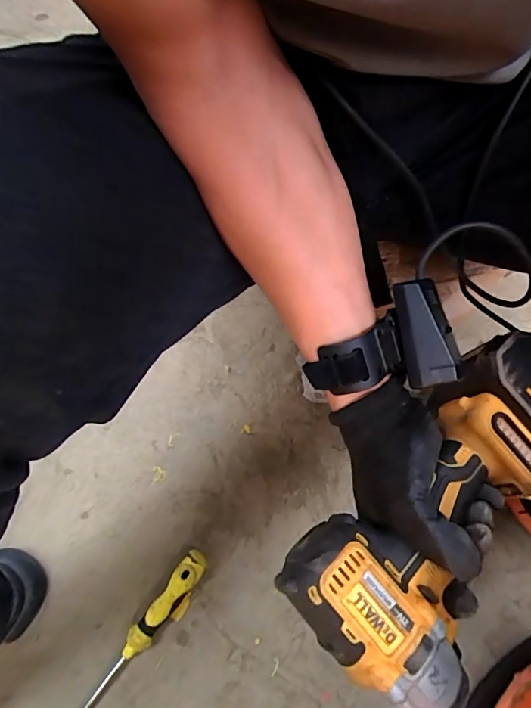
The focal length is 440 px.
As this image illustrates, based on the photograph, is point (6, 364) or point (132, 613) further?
point (132, 613)

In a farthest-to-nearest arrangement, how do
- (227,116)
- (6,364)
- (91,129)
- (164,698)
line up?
(164,698) → (227,116) → (91,129) → (6,364)

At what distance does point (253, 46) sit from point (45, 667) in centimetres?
59.7

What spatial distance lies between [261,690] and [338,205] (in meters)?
0.487

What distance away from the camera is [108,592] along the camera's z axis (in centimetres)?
49.4

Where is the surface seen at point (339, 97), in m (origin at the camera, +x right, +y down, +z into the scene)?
(0.046, -0.160, 0.279)

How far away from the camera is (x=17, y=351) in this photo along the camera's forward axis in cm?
17.5

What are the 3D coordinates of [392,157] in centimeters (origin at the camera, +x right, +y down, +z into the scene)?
(8.6, -13.3, 30.1)

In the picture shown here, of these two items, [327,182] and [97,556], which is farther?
[97,556]

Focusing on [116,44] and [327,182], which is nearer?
[116,44]

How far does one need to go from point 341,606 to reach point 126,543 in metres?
0.353

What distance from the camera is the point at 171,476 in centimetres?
55.2

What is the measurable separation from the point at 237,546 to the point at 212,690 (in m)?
0.142

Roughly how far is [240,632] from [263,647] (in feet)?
0.094

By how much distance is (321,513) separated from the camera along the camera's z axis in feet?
1.741

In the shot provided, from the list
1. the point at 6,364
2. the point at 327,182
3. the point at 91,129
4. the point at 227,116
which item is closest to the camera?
the point at 6,364

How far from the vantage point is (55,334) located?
188mm

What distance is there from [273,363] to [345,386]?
1.068 feet

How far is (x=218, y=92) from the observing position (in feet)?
0.801

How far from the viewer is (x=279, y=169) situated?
0.263 meters

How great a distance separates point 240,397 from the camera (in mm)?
595

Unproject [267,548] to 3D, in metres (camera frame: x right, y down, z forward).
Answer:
(0.003, 0.228, 0.513)

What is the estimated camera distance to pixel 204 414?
1.943 feet
